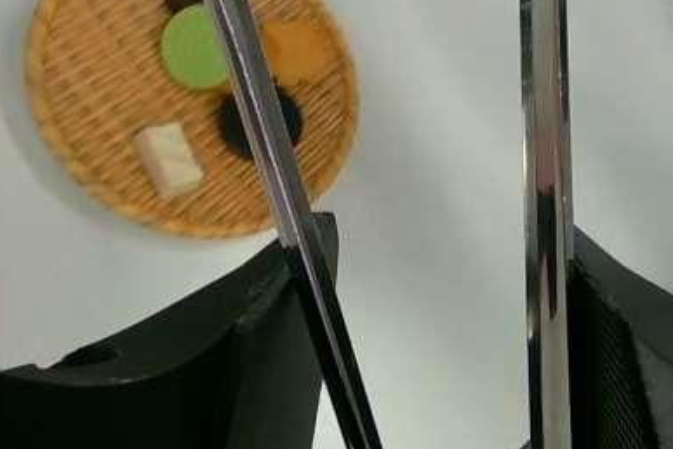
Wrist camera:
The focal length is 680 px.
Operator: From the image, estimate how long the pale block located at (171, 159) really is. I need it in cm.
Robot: ~3.7 centimetres
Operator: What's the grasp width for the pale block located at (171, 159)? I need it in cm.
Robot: ~2.4 centimetres
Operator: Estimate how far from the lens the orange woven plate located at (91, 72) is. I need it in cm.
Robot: ~34.6 centimetres
